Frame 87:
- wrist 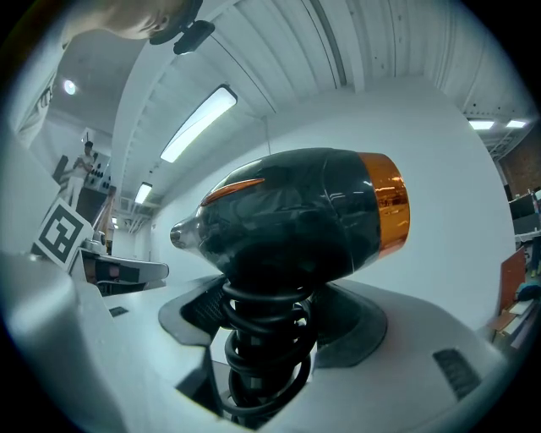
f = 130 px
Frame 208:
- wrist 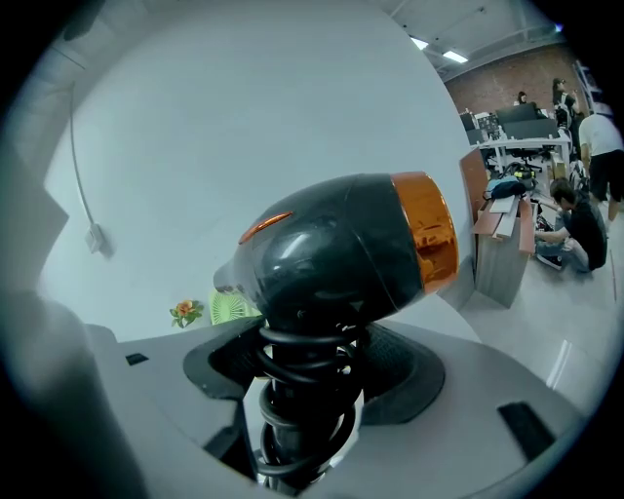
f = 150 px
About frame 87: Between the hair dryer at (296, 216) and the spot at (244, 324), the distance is 90 mm.
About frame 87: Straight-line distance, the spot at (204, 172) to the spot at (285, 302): 2092 mm.
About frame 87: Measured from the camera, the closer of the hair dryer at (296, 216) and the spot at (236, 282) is the hair dryer at (296, 216).
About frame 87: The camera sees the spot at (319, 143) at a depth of 907 mm.
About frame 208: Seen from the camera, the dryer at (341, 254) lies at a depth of 72 mm.
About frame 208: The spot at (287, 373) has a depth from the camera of 82 mm.
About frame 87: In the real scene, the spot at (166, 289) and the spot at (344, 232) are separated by 115 mm, point to point.
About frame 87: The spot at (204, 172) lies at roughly 1773 mm from the camera.
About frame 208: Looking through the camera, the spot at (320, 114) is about 375 mm away.
